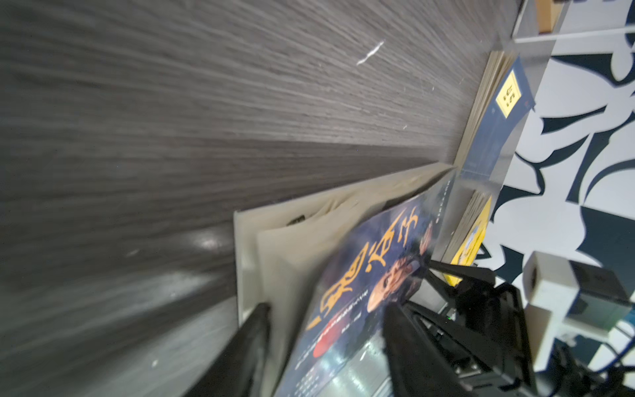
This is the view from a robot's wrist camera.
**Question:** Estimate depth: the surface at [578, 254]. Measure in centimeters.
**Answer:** 56.9 centimeters

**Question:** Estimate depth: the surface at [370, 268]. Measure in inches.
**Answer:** 5.3 inches

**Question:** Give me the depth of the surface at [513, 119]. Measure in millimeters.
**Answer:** 335 millimeters

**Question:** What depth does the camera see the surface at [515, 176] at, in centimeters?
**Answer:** 64.3 centimeters

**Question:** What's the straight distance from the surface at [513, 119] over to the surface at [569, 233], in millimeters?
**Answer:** 473 millimeters

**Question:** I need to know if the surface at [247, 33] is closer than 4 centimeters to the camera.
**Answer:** No

